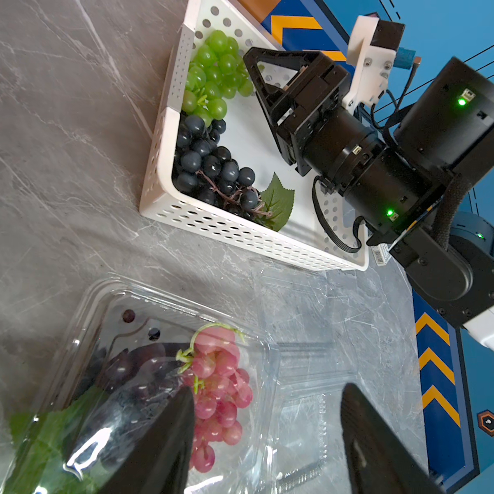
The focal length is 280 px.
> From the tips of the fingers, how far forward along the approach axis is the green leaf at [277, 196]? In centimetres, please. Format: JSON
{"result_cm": 25.1}
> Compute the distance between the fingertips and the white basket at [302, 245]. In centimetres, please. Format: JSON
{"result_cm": 19.9}
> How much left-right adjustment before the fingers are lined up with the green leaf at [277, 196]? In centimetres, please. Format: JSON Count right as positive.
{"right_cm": 0.9}
